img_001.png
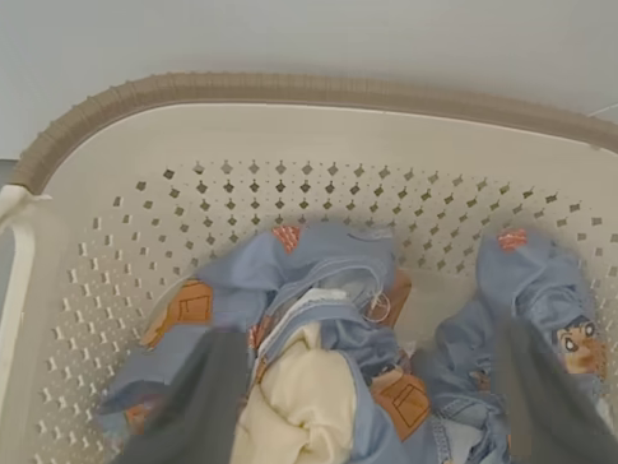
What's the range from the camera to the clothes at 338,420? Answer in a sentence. The z-distance from the camera to the clothes at 338,420 is 9.6 in.
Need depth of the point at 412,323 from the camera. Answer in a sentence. The distance between the camera and the point at 412,323 comes out to 13.9 in.
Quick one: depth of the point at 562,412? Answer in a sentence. From where the picture was taken, the point at 562,412 is about 3.0 in away.
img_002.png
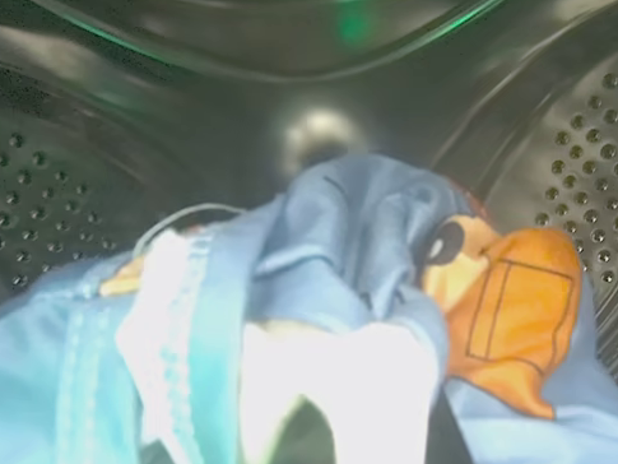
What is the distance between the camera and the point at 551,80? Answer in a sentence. From the viewpoint of this photo, the point at 551,80 is 14.2 in away.
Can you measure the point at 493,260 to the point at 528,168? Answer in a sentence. The point at 493,260 and the point at 528,168 are 11.9 in apart.
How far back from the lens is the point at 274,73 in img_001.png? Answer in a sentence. The z-distance from the camera to the point at 274,73 in img_001.png is 10.5 in.
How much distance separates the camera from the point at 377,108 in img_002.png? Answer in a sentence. The point at 377,108 in img_002.png has a depth from the camera of 14.5 in.
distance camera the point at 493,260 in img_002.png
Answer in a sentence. From where the picture was taken, the point at 493,260 in img_002.png is about 4.0 in away.
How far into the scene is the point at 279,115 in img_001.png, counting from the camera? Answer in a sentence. The distance between the camera and the point at 279,115 in img_001.png comes out to 10.7 in.
